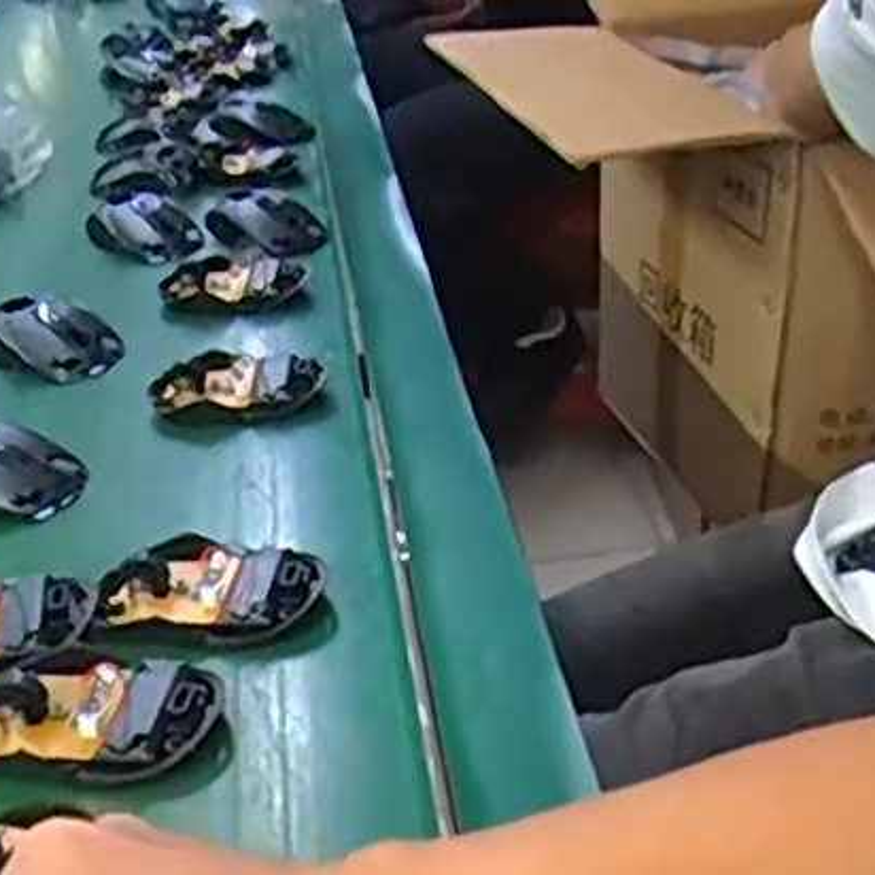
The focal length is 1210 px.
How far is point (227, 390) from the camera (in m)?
0.65
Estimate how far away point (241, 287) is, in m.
0.77
